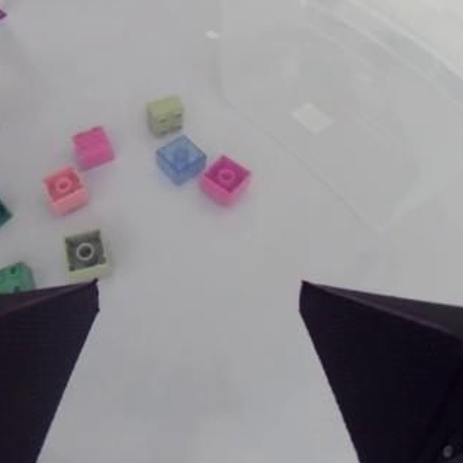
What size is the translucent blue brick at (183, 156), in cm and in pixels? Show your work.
Physical size ≈ 3.6 cm
Edge pixels: (166, 174), (195, 145)
Apparent size = sqrt((195 - 166)^2 + (174 - 145)^2) = 41 px
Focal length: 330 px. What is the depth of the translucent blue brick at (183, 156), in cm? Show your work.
Depth = focal length * physical size / apparent size = 330 * 3.6 / 41 = 29.0 cm
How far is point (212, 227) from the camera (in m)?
0.273
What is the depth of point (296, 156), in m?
0.321
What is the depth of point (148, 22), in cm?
45.4
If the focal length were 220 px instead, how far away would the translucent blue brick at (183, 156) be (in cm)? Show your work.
Depth = focal length * physical size / apparent size = 220 * 3.6 / 41 = 19.3 cm
